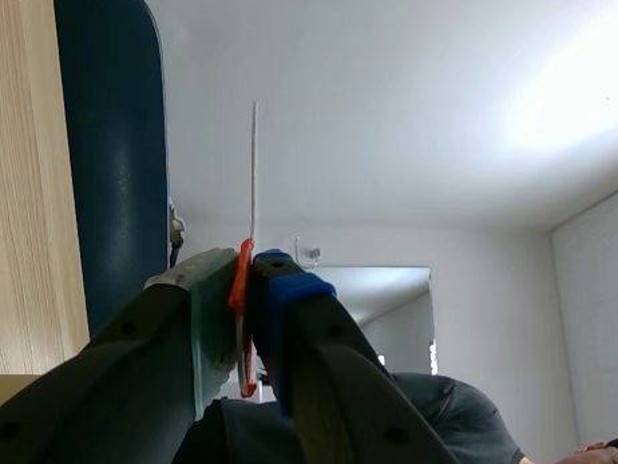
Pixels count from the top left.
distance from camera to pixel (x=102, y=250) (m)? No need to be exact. 0.6 metres.
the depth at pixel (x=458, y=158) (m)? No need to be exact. 2.0 metres.
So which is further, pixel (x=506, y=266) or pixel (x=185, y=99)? Pixel (x=506, y=266).
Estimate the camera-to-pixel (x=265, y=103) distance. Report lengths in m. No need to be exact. 1.6 metres.
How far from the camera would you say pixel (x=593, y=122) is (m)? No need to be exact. 1.7 metres.
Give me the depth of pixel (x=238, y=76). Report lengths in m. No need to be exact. 1.5 metres.
